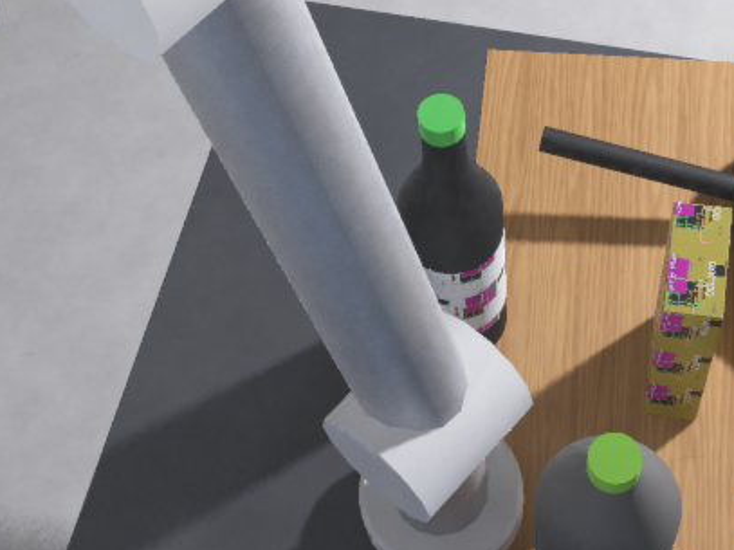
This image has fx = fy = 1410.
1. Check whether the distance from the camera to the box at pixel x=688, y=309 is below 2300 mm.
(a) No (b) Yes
b
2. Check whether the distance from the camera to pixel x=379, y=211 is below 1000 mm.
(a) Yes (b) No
a
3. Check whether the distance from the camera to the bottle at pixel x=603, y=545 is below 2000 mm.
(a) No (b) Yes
b
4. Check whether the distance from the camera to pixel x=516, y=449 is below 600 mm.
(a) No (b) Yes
a
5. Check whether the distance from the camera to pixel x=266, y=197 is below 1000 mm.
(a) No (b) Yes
b
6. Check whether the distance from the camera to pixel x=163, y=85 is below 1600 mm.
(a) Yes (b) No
b
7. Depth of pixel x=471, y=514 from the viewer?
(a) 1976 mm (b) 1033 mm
b
